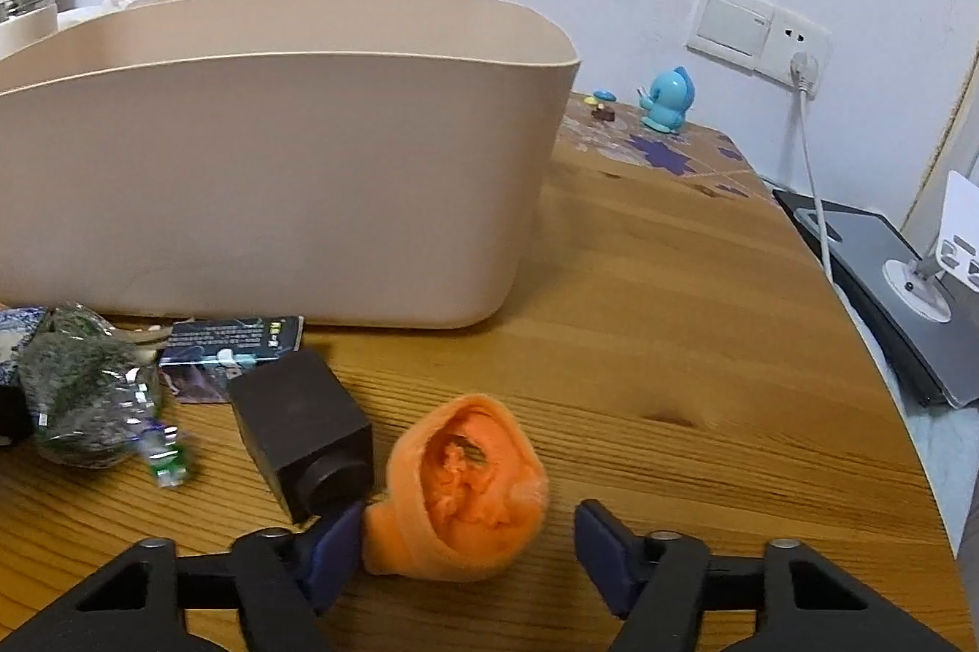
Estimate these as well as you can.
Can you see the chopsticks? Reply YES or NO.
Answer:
NO.
Where in the image do you see a dark brown cube, and how far from the camera (in m)?
Answer:
(x=303, y=431), 0.15 meters
Where in the image do you see a blue toy, and how far from the camera (in m)?
Answer:
(x=668, y=103), 0.47 meters
Locate the phone stand with one point.
Answer:
(x=920, y=281)
At which pixel can you see an orange cloth cup, and how far away, in m?
Answer:
(x=467, y=493), 0.13 meters
